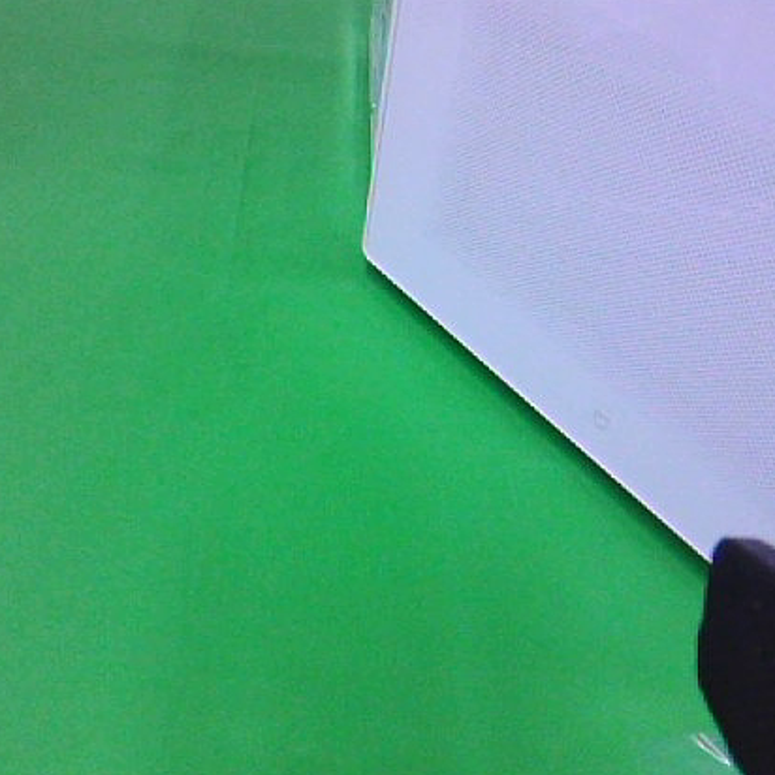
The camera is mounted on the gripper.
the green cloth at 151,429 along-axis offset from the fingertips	13 in
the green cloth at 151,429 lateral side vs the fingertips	Left
